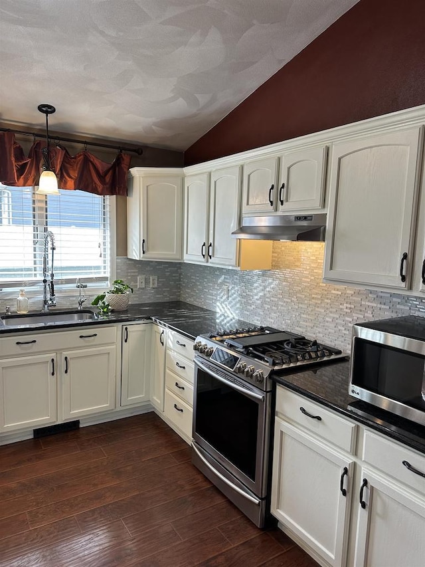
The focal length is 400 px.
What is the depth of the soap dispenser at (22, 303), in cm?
327.7
